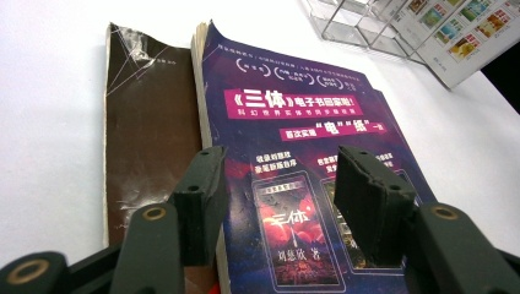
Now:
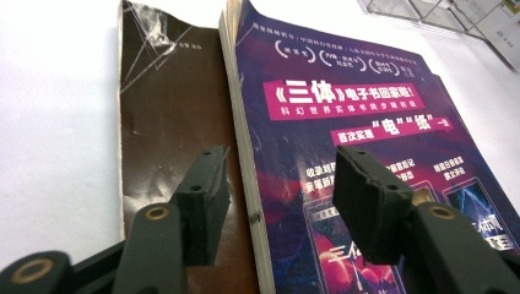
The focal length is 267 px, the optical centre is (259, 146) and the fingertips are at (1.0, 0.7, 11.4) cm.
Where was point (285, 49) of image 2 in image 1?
[244, 65]
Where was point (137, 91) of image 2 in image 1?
[121, 95]
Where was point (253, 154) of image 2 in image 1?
[212, 142]
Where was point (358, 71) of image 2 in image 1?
[307, 84]
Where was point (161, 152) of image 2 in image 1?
[139, 142]
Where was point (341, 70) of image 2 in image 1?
[292, 83]
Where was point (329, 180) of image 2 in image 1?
[275, 166]
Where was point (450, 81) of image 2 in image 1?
[393, 96]
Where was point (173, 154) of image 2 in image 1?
[149, 144]
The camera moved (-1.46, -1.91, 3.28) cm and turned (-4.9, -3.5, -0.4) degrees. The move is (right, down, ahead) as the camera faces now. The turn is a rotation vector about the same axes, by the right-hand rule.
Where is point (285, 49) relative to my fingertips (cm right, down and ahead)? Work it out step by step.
Match in image 1: (244, 65)
Lens distortion: small
Without the rotation = (244, 65) rotated by (4.9, 3.5, 0.4) degrees = (261, 39)
Parallax in x = 261 − 285 = -24 px
Pixels from centre = 261 − 259 = 2 px
Depth = (focal length × move right − pixels from centre × move ahead) ÷ parallax = (267 × (-1.46) − 2 × 3.28) ÷ (-24) = (-389.82 − 6.56) ÷ (-24) = -396.38 ÷ (-24) = 16.5 cm
Right of the camera = (x − centre x) × depth ÷ focal length = (285 − 259) × 16.5 ÷ 267 = 1.6 cm
Down from the camera = (y − centre y) × depth ÷ focal length = (49 − 146) × 16.5 ÷ 267 = -6.0 cm
Offset = (right, down, depth) − fingertips = (1.6, -6.0, 16.5) − (1.0, 0.7, 11.4) = (0.6, -6.7, 5.1) cm
Between the fingers? no
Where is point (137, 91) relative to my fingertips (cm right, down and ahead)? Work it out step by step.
Match in image 1: (121, 95)
Lens distortion: small
Without the rotation = (121, 95) rotated by (4.9, 3.5, 0.4) degrees = (139, 72)
Parallax in y = 72 − 91 = -19 px
Pixels from centre = 72 − 146 = -74 px
Depth = (focal length × move down − pixels from centre × move ahead) ÷ parallax = (267 × (-1.91) − (-74) × 3.28) ÷ (-19) = (-509.97 − (-242.72)) ÷ (-19) = -267.25 ÷ (-19) = 14.1 cm
Right of the camera = (x − centre x) × depth ÷ focal length = (137 − 259) × 14.1 ÷ 267 = -6.4 cm
Down from the camera = (y − centre y) × depth ÷ focal length = (91 − 146) × 14.1 ÷ 267 = -2.9 cm
Offset = (right, down, depth) − fingertips = (-6.4, -2.9, 14.1) − (1.0, 0.7, 11.4) = (-7.4, -3.6, 2.7) cm
Between the fingers? no
